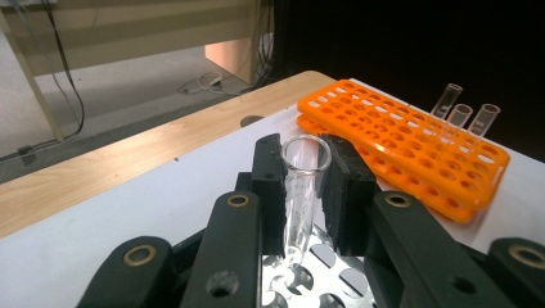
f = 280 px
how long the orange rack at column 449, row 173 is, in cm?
24.0
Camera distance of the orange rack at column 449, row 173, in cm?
29.7
